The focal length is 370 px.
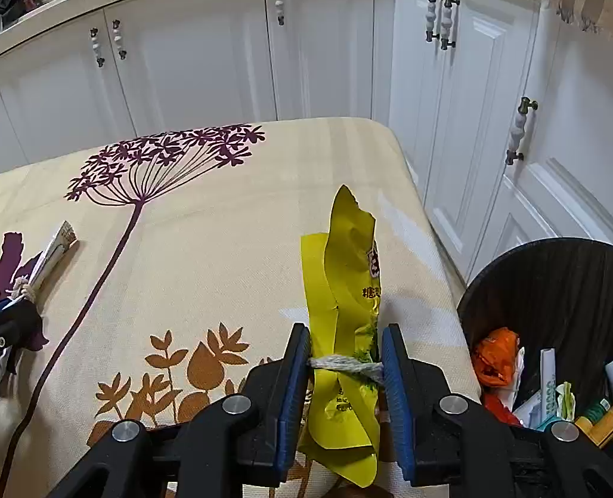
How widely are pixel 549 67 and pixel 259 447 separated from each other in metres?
0.56

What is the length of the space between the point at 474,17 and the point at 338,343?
680 mm

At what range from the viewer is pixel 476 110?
610mm

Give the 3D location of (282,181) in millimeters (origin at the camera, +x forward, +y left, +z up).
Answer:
(233, 16, 43)

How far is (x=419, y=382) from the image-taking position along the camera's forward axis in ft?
0.28

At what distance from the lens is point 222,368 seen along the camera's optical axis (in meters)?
0.15

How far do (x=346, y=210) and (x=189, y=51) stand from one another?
983 millimetres

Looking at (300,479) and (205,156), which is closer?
(300,479)

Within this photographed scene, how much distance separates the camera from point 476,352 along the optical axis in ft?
0.97

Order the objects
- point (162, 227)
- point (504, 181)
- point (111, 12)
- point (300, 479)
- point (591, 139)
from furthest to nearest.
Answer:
1. point (111, 12)
2. point (504, 181)
3. point (591, 139)
4. point (162, 227)
5. point (300, 479)

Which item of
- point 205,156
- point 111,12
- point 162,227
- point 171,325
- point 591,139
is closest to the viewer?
point 171,325

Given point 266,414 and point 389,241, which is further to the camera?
point 389,241

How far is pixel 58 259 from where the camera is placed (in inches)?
7.95

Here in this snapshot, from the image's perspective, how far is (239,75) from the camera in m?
0.96

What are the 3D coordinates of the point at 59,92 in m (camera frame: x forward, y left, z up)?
(0.849, 0.759, 0.458)

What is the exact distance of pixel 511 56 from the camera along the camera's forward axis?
18.19 inches

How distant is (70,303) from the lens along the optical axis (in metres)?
0.18

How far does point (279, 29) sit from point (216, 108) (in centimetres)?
30.0

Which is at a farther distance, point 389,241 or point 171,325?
point 389,241

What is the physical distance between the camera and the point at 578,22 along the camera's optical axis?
0.26m

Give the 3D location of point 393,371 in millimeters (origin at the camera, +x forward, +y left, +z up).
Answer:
(90, -22, -32)

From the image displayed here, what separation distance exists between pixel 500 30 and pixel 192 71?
2.610 ft

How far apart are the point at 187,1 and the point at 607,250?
1.02 meters
